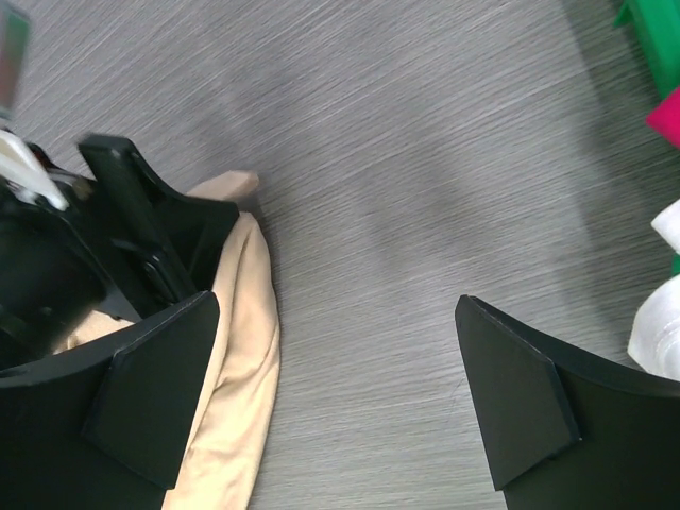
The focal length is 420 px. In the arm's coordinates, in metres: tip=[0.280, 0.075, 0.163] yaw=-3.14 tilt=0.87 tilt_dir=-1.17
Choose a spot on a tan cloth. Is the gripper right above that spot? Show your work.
Tan cloth: at (227, 436)
Spot straight below the gripper: (428, 263)
Gap right in the picture ~ -0.167 m
Gap up in the picture ~ -0.160 m
Picture right, in the arm's axes = (cos(yaw), sin(yaw)) = (cos(-3.14), sin(-3.14)) = (-1.000, -0.002)
Picture up, in the arm's axes = (-sin(yaw), cos(yaw)) = (0.002, -1.000)
Move = gap right * picture right + gap up * picture up = -0.167 * (-1.000, -0.002) + (-0.160) * (0.002, -1.000) = (0.167, 0.160) m
Goal = tip + move = (0.280, 0.075) + (0.167, 0.160) = (0.447, 0.235) m
Distance to move = sqrt(0.167**2 + 0.160**2) = 0.231 m
Lined up (within 0.02 m)? 0.231 >= 0.02, so no
